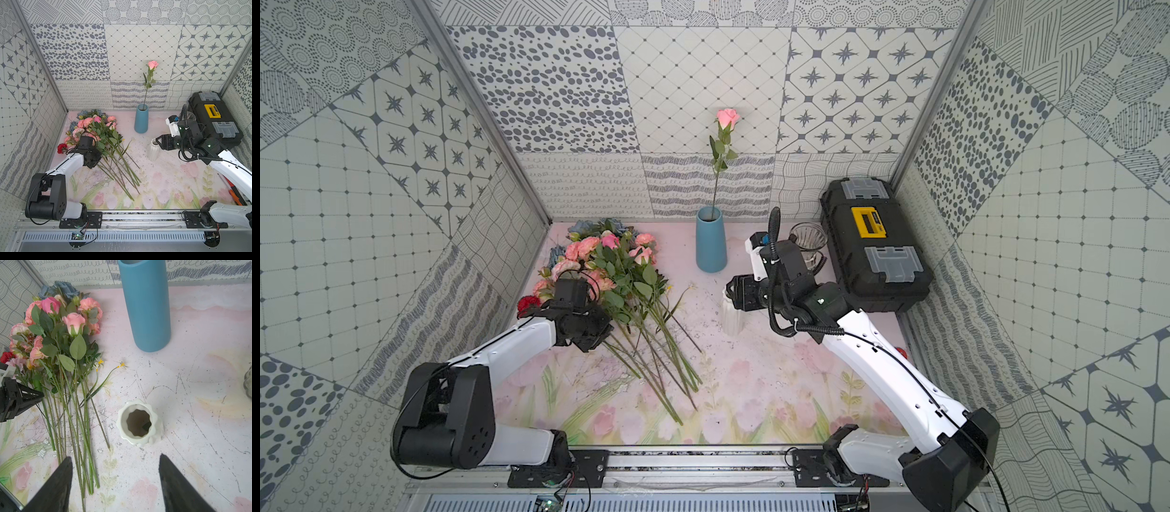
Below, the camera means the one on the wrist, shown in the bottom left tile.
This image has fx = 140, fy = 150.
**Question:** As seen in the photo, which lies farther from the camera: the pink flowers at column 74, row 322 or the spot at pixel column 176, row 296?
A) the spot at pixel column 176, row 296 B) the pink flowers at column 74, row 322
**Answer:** A

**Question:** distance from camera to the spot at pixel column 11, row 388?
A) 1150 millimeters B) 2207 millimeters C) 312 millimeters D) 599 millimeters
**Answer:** C

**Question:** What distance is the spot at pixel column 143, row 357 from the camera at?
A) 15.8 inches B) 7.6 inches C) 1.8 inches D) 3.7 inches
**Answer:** A

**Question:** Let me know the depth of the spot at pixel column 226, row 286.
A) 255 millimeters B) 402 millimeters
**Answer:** B

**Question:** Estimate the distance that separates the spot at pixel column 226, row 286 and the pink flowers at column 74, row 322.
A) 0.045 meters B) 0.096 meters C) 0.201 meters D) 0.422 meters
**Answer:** D

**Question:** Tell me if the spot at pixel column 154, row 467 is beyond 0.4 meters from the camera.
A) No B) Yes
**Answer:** A

